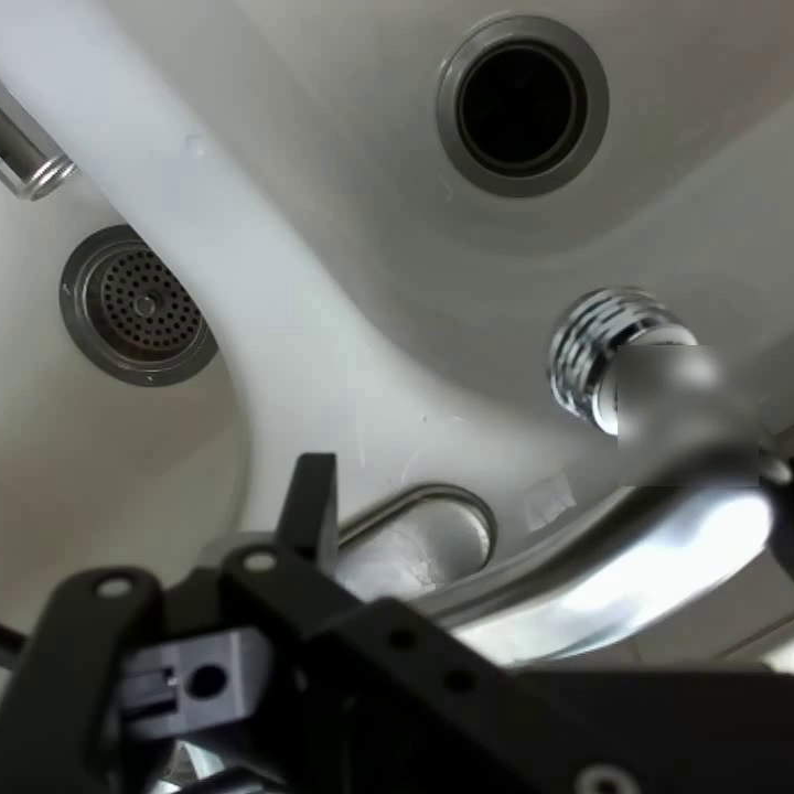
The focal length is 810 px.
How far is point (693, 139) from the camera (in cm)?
54.7
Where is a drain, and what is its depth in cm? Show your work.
Position in the image: (133, 321)
Edge pixels: (76, 249), (181, 380)
Size in pixels = √((181 − 76)² + (380 − 249)²) = 168 px
Physical size ≈ 11.2 cm
Distance = focal length × physical size / size in pixels = 810 × 11.2 / 168 = 54.0 cm
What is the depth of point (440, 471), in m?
0.363
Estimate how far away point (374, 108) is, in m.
0.548
